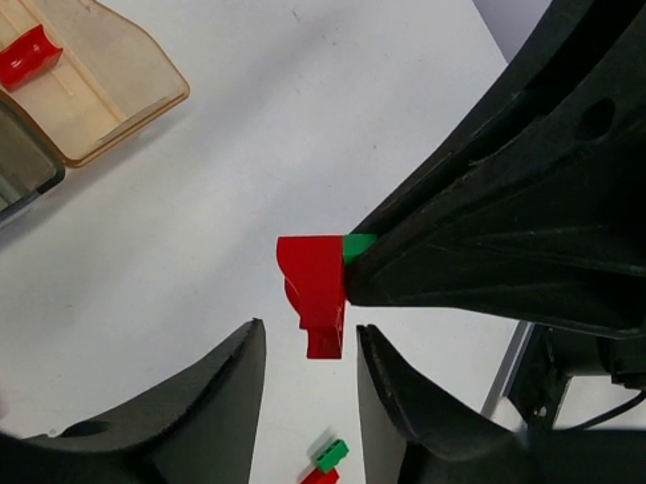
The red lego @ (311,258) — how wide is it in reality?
1.5 centimeters.
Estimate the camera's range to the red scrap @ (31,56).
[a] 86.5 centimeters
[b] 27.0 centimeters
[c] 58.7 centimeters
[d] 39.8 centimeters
[b]
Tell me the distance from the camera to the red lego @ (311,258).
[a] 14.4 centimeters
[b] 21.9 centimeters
[a]
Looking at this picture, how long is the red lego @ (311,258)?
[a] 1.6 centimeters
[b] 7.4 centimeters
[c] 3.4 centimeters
[c]
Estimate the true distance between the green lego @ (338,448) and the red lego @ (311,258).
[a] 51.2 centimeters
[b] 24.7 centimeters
[b]
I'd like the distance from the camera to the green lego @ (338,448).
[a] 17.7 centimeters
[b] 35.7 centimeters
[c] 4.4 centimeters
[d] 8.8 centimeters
[b]
